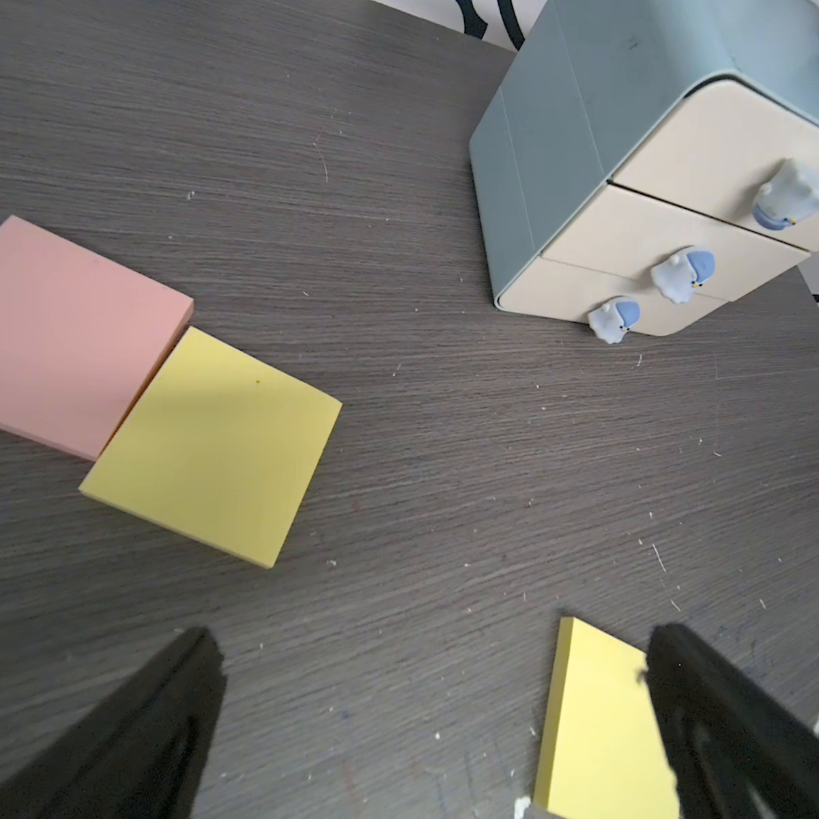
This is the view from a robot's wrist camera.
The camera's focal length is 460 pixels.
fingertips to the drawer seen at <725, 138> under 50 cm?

Yes

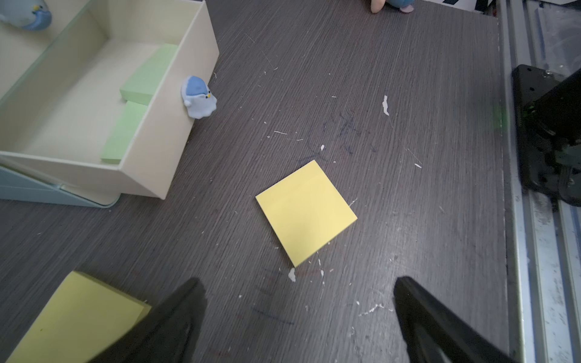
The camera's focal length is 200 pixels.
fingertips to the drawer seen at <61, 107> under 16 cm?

No

